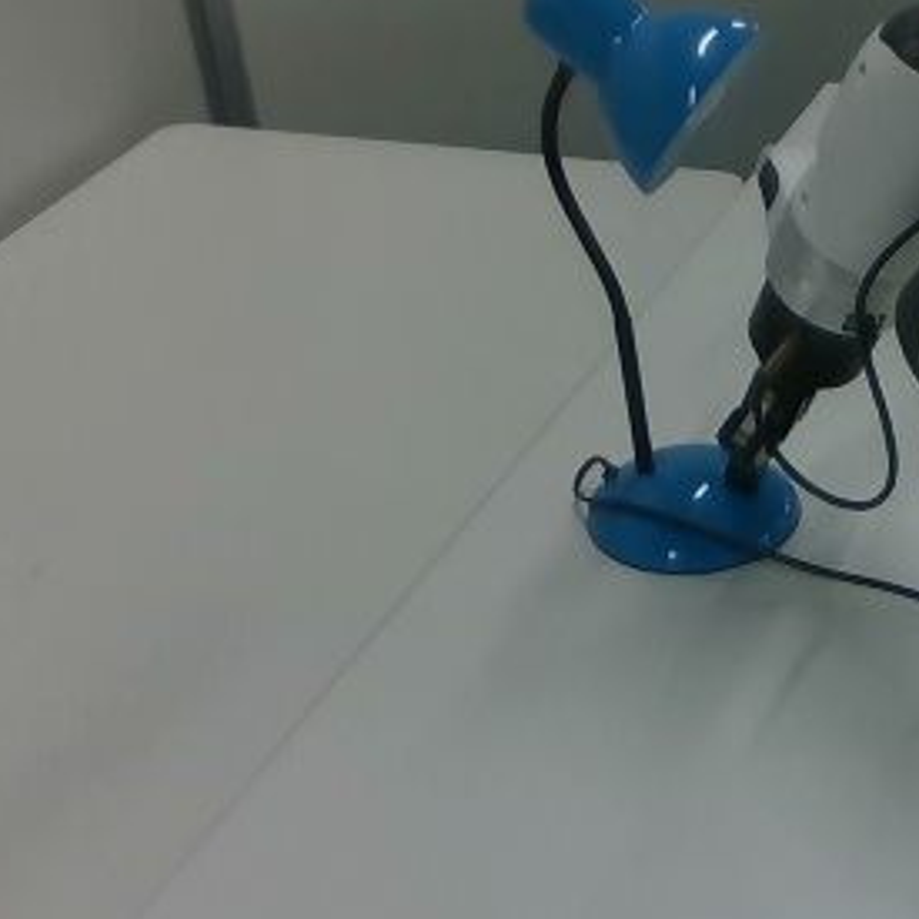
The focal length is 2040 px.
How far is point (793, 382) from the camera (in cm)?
118.4
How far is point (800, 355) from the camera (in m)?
1.17
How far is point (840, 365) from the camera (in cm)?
117.4
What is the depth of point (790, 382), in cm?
118.5
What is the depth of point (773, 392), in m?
1.20
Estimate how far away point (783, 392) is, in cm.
119.2
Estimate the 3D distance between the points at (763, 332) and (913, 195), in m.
0.15
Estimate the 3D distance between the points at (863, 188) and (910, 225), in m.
0.03
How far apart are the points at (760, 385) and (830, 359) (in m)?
0.05
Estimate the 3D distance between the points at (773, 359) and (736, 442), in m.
0.06
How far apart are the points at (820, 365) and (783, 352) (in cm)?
2.2
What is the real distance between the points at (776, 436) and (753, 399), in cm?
5.3
